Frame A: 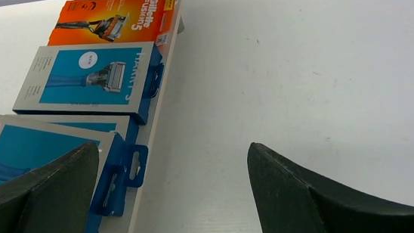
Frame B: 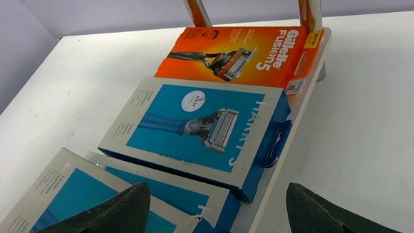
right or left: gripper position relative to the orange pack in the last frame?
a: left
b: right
a
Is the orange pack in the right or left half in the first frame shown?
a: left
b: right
a
